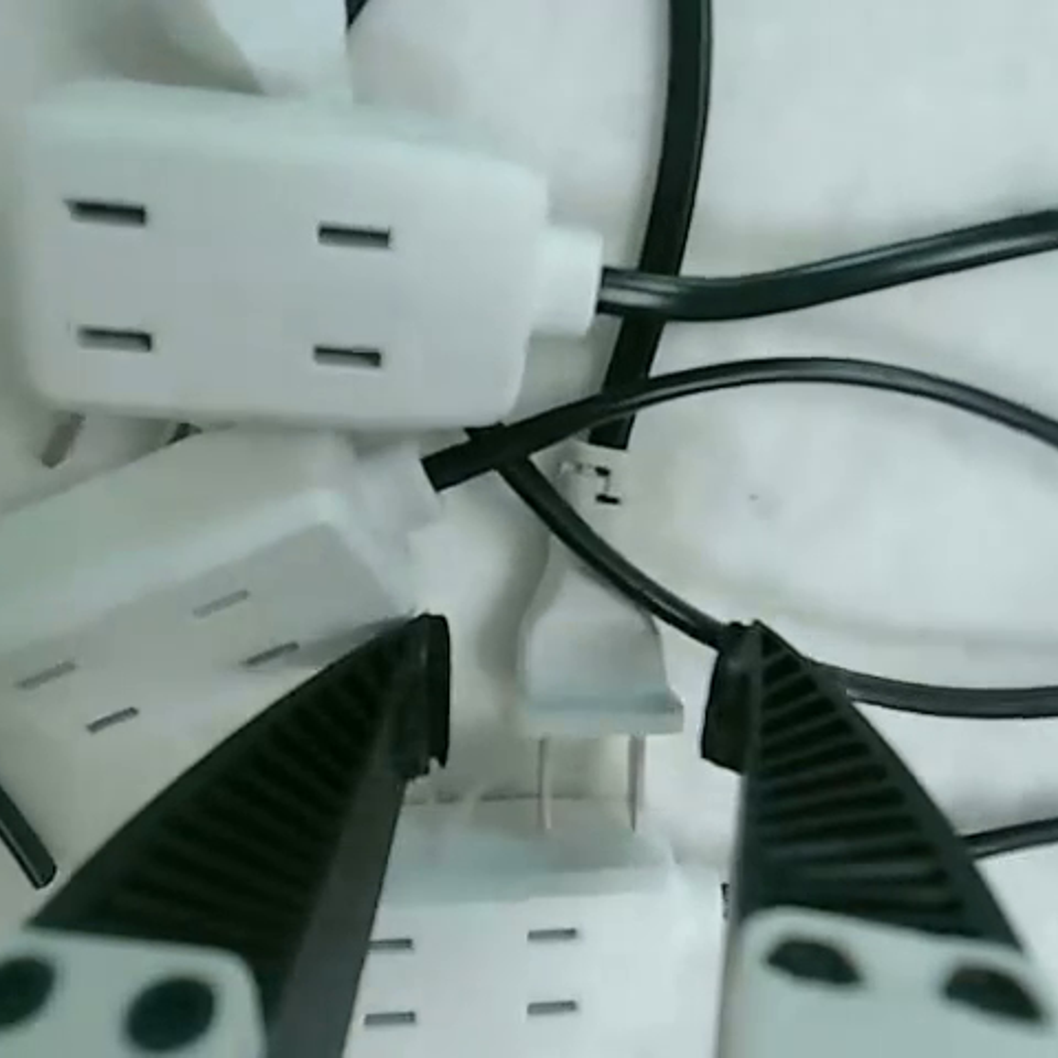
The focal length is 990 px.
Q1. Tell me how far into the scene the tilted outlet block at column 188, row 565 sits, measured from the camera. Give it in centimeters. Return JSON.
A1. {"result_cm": 10.7}

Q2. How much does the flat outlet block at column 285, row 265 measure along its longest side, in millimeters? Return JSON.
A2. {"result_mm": 56}

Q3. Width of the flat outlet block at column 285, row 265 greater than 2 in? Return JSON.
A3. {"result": false}

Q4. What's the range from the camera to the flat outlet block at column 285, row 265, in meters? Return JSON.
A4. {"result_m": 0.094}

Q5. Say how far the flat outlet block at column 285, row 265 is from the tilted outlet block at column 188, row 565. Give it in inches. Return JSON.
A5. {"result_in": 1.4}

